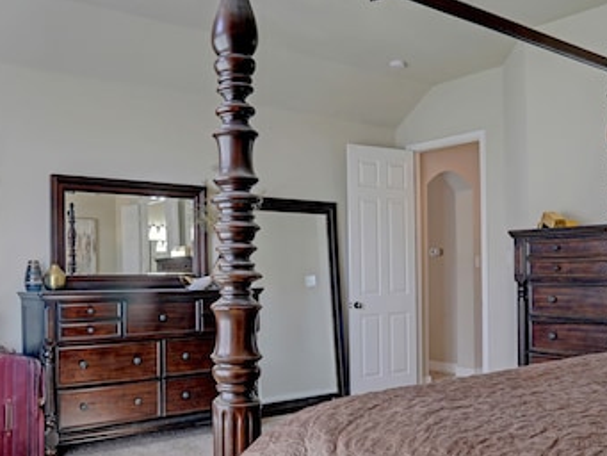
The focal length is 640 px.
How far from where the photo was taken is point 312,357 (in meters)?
5.53

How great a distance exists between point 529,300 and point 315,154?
240cm

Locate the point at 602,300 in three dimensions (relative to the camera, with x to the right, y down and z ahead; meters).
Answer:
(1.70, 0.42, 3.73)

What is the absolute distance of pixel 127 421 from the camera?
398 centimetres

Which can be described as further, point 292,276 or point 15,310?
point 292,276

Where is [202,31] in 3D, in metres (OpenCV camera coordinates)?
(-0.72, -1.38, 4.62)

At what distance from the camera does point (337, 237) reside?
5.79 meters

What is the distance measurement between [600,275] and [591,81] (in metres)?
1.51

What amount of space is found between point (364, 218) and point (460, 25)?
1748 mm

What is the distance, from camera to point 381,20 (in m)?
4.60

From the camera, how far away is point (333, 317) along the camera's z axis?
18.6ft

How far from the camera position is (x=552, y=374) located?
1.63m

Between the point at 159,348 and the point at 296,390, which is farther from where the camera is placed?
the point at 296,390

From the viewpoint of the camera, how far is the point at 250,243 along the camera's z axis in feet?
4.78

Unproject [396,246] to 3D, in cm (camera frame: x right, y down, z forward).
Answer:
(83, 18, 586)

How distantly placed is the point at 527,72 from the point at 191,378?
3.30 m

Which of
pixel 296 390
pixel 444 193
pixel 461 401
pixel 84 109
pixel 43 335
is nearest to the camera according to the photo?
pixel 461 401

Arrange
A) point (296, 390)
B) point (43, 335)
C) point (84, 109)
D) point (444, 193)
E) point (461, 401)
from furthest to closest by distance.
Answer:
point (444, 193)
point (296, 390)
point (84, 109)
point (43, 335)
point (461, 401)

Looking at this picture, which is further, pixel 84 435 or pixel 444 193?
pixel 444 193

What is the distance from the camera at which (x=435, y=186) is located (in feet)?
24.1

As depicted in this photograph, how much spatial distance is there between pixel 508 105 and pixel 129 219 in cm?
310

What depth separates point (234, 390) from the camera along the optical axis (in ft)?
4.60

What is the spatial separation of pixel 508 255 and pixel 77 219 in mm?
3289
